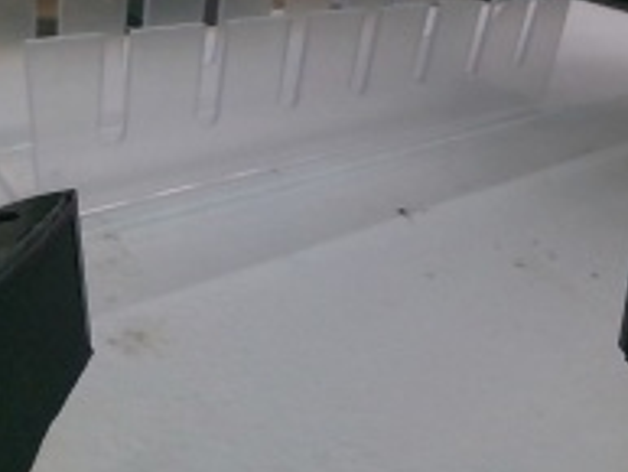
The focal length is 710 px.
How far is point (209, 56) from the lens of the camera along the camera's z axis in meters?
0.259

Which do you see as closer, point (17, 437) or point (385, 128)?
point (17, 437)

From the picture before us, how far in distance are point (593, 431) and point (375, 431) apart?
61 mm

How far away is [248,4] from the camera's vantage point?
311 millimetres

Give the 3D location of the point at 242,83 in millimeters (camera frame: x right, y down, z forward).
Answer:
(-28, -60, 273)

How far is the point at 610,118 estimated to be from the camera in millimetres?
414

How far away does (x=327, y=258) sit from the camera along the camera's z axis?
254 millimetres

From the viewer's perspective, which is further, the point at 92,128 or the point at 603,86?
the point at 603,86

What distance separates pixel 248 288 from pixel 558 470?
0.106 meters

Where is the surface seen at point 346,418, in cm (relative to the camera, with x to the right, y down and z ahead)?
(0.8, 4.8, 19.1)

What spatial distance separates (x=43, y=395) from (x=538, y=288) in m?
0.202

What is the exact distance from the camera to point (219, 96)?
0.881ft

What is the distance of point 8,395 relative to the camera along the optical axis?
76 millimetres

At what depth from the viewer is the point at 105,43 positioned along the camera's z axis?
23.0 centimetres

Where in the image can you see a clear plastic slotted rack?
(281,53)

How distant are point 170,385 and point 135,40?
0.118m

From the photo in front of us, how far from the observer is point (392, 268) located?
0.253 m

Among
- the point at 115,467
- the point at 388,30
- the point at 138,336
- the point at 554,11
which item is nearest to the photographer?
the point at 115,467
